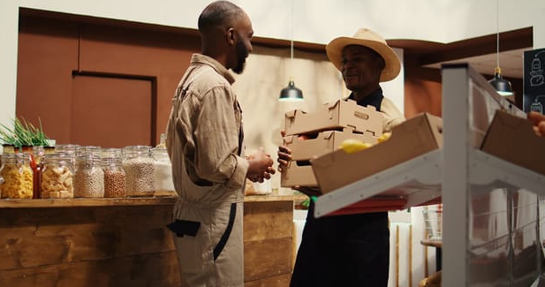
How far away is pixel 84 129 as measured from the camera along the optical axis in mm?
6330

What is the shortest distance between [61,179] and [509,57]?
291 inches

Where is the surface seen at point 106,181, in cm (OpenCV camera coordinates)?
(-69, 16, 253)

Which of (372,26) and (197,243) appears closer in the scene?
(197,243)

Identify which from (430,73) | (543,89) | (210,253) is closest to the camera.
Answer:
(210,253)

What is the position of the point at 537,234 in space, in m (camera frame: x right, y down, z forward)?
(1.02, 0.35, 2.34)

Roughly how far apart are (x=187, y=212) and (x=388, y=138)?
43.9 inches

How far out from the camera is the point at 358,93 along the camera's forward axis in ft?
8.42

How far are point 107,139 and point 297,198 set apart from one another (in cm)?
373

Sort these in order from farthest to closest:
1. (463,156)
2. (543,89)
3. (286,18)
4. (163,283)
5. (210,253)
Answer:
(286,18) → (543,89) → (163,283) → (210,253) → (463,156)

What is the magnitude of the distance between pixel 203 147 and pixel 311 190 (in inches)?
18.9

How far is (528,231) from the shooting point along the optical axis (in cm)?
213

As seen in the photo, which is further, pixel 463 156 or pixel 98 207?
pixel 98 207

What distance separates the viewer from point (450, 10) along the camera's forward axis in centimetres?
791

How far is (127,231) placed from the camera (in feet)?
8.43

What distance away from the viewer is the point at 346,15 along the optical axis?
7.72 meters

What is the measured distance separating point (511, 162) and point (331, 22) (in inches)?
256

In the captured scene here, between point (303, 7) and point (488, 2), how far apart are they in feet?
7.62

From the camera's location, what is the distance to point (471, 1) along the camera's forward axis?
7779 mm

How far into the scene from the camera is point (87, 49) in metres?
6.30

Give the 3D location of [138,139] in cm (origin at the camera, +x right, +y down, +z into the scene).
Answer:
(-148, -4, 668)

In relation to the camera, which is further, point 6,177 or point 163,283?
point 163,283

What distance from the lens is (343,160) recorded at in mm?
1354
